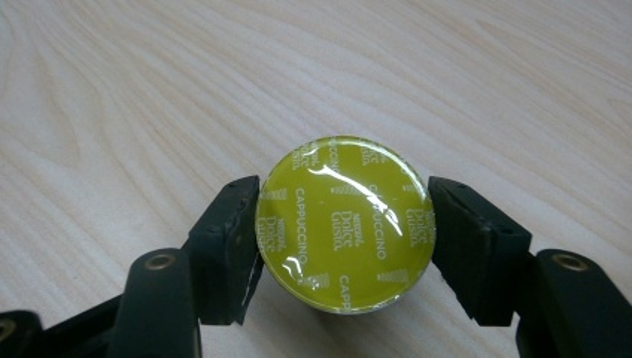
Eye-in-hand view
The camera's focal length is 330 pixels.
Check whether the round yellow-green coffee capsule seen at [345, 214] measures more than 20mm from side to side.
Yes
